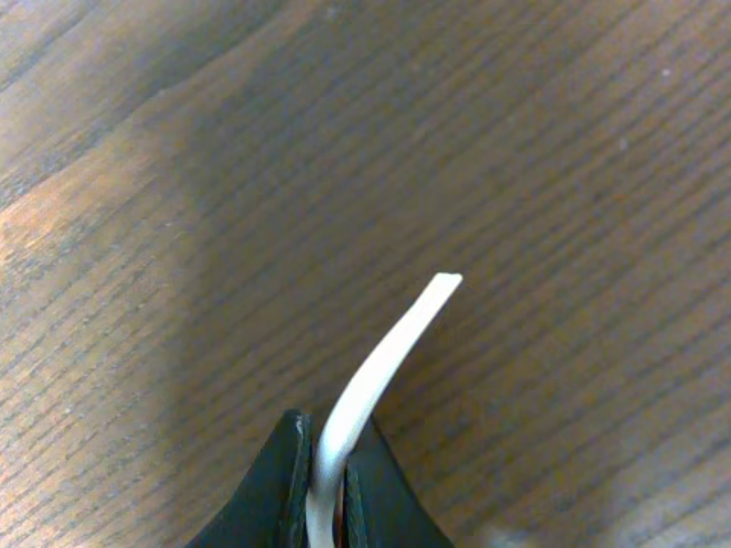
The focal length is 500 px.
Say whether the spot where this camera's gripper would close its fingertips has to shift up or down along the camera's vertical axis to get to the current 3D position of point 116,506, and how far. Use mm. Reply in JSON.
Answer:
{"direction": "down", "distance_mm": 17}

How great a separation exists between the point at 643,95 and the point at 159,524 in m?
0.133

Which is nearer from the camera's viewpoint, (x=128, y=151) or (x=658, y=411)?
(x=658, y=411)

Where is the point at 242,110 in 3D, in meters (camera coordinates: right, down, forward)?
(-0.028, -0.038, 0.111)

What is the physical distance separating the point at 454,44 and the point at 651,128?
4.2 cm

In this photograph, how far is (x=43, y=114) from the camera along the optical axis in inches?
4.65

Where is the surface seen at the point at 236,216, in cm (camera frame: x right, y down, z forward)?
(-2.9, -1.3, 10.9)

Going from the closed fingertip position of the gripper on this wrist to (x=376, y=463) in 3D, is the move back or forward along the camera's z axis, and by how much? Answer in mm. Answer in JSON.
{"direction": "back", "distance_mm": 20}

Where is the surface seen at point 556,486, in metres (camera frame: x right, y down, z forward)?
(0.035, 0.039, 0.095)

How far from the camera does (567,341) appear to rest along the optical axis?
0.318 ft

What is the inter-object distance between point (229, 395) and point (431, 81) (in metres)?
0.080

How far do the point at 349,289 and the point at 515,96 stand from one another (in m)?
0.052

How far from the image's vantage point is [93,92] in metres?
0.117

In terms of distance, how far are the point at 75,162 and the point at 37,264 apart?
0.027m

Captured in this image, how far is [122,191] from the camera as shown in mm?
113

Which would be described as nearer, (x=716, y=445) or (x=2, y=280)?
(x=716, y=445)

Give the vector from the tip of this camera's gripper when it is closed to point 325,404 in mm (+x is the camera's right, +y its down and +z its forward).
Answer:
(0, -8, 7)

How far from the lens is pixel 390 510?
0.063 m

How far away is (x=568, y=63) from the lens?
0.102m

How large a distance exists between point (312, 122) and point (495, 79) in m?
0.039

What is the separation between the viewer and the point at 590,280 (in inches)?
3.84

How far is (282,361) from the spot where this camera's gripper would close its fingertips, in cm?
2.1

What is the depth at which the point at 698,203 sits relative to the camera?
96 mm

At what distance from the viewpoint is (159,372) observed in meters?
0.107
